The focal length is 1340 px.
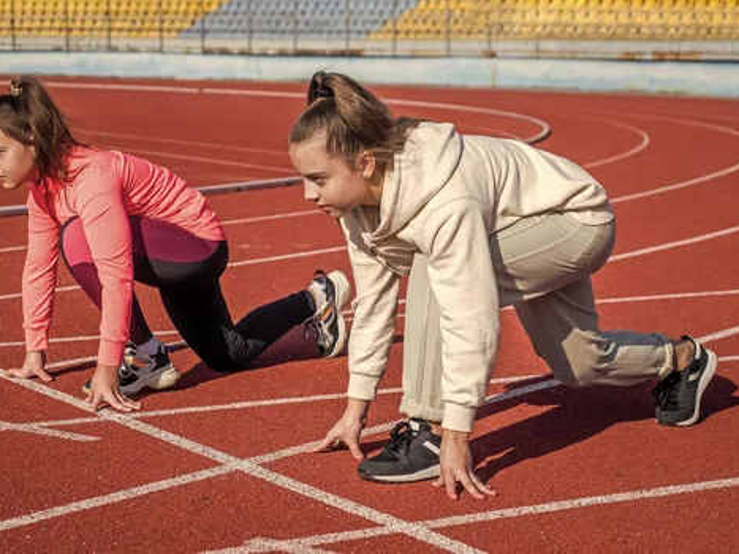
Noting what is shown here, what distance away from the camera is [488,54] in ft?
87.6

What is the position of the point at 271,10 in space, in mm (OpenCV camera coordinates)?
(-2146, -5833, 29388)

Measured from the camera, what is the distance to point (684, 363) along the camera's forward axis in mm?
4870

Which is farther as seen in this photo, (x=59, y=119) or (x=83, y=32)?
(x=83, y=32)

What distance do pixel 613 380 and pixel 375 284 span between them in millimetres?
959

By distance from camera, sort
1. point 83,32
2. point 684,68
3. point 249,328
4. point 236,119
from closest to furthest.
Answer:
1. point 249,328
2. point 236,119
3. point 684,68
4. point 83,32

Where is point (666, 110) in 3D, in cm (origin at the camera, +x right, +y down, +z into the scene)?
(457, -257, 2070)

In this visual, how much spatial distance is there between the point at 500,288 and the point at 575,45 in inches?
880

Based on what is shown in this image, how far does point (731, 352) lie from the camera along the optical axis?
19.6 ft

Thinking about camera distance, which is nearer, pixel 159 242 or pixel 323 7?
pixel 159 242

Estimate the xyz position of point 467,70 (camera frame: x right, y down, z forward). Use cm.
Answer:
(193, -407, 2652)

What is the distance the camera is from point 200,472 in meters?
4.30

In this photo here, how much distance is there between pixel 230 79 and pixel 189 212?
23.1 meters

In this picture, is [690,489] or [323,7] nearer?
[690,489]

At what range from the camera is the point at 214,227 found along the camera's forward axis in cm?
549

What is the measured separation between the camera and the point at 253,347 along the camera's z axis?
561 cm

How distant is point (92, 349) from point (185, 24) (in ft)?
83.2

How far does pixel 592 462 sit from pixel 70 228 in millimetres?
2188

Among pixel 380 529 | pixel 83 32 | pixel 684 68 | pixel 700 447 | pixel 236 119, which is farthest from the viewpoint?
pixel 83 32

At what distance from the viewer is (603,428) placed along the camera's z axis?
192 inches

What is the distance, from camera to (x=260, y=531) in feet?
12.4

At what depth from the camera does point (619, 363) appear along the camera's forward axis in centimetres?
465

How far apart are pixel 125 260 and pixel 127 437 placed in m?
0.66
